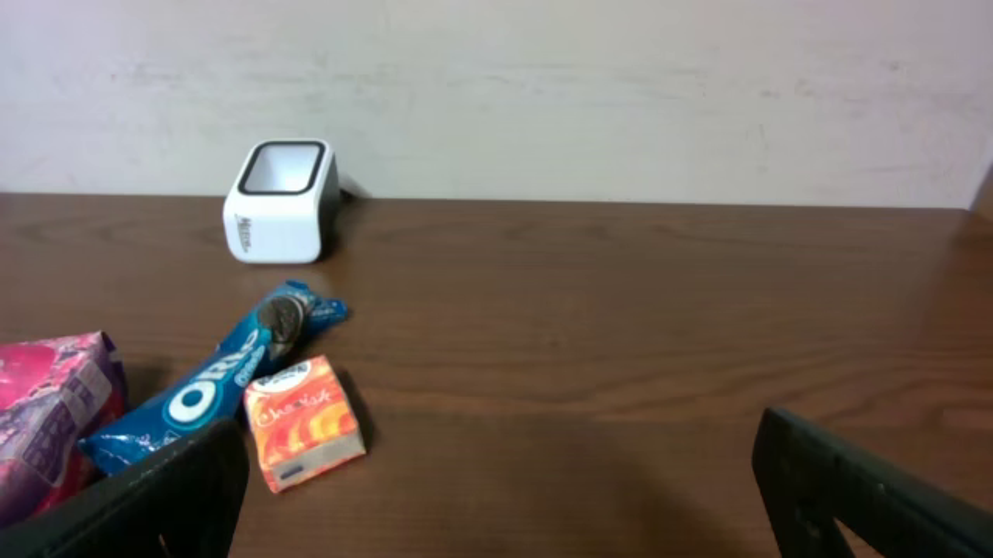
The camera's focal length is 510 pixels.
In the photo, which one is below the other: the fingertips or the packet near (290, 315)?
The fingertips
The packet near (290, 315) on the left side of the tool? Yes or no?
Yes
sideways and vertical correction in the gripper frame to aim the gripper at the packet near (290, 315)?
14.4 cm left / 10.1 cm down
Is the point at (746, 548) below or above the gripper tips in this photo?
Below
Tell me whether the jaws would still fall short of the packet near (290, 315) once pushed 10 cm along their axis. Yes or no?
Yes
